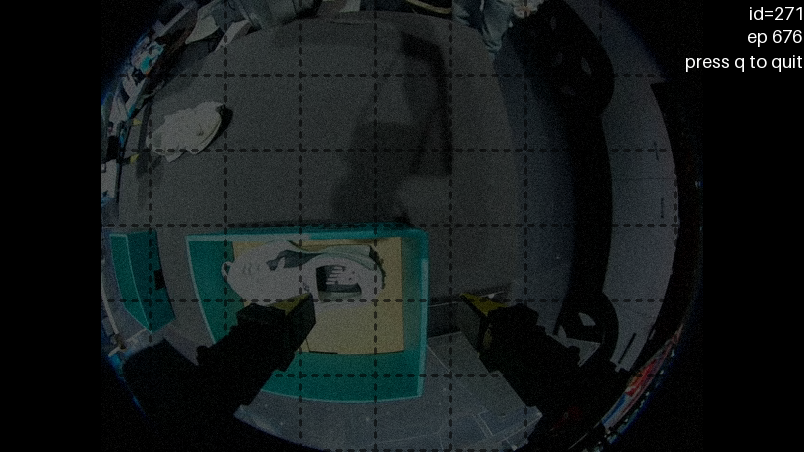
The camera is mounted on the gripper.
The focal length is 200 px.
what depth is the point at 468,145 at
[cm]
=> ~38.0 cm
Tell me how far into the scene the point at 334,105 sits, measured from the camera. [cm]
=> ~33.4 cm
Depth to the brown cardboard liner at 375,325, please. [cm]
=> ~36.8 cm
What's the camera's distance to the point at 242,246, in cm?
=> ~31.6 cm
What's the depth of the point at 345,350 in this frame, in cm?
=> ~36.0 cm
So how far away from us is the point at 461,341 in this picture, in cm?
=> ~35.5 cm
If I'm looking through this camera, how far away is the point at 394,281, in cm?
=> ~37.0 cm
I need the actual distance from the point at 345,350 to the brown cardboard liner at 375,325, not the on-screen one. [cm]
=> ~9.6 cm
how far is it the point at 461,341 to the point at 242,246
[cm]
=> ~49.7 cm
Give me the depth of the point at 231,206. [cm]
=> ~31.4 cm
